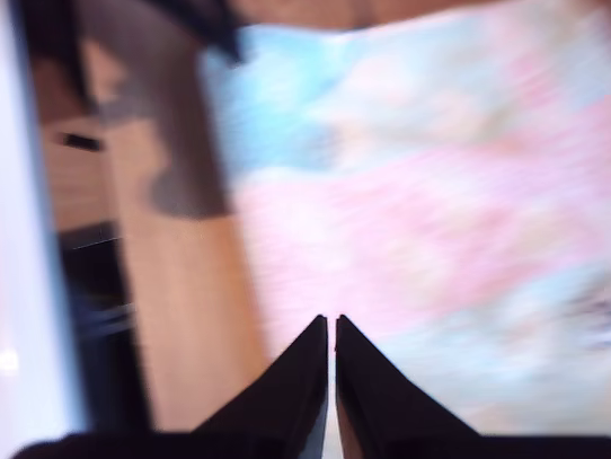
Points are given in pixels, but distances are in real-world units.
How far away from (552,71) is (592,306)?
13.8 centimetres

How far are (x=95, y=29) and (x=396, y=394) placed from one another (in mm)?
268

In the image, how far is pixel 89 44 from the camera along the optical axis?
0.907ft

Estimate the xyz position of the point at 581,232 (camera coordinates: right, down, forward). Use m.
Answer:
(0.138, 0.002, 0.251)

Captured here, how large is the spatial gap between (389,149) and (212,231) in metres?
0.099

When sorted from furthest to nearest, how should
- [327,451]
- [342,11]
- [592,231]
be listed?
[342,11] > [592,231] > [327,451]

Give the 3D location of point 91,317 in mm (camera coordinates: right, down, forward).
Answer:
(-96, 40, 235)

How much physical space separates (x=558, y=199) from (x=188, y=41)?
21.3 cm

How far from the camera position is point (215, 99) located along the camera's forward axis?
26.7cm

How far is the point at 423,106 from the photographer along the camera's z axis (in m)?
0.274

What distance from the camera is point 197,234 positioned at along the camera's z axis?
0.240m

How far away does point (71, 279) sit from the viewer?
0.242 m

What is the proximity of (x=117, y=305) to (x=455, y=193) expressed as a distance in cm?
17.1

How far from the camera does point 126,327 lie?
231mm

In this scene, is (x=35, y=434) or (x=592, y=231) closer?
(x=35, y=434)

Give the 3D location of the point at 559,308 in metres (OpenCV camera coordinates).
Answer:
(0.119, 0.037, 0.235)

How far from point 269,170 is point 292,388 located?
17.3 cm

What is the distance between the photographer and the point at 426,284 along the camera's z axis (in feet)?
0.776

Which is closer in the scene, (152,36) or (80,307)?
(80,307)

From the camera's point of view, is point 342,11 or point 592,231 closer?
point 592,231

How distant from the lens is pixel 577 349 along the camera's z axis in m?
0.228

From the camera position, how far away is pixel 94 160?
0.832 ft

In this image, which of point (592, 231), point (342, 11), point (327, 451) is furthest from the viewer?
point (342, 11)
